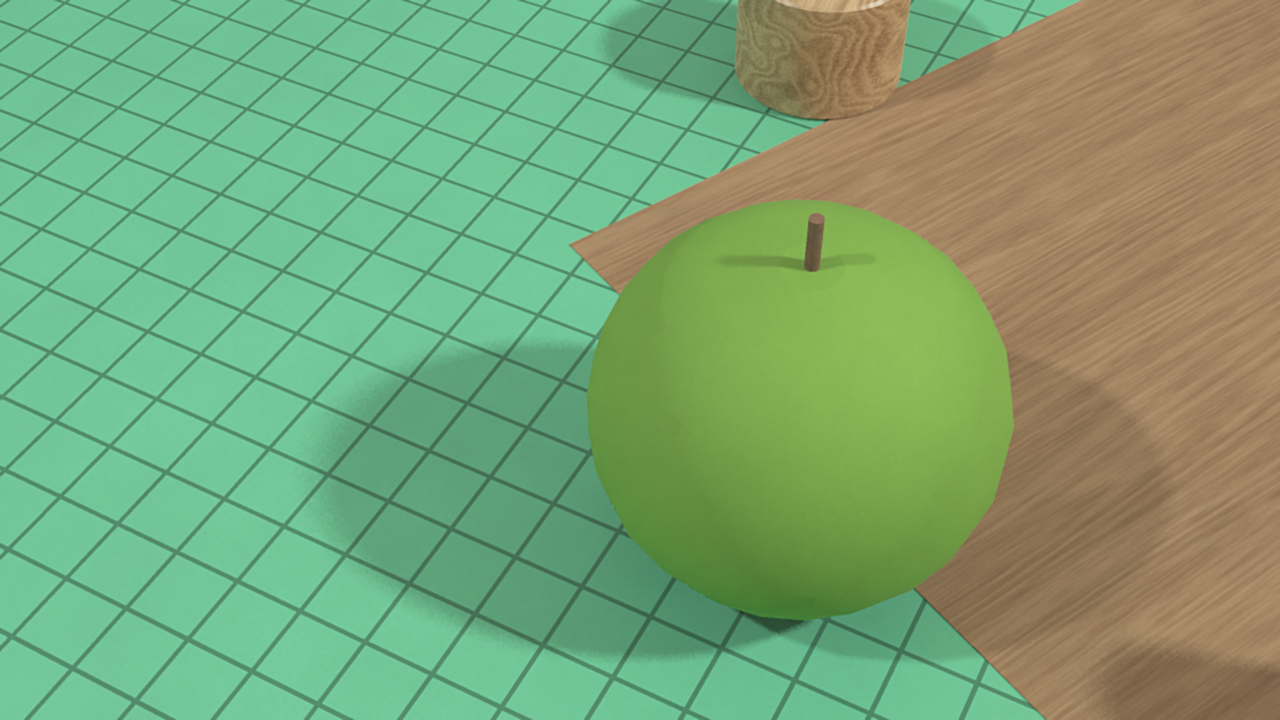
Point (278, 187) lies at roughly 14.3 inches from the camera.
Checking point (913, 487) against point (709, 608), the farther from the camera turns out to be point (709, 608).
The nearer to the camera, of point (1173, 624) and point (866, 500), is point (866, 500).
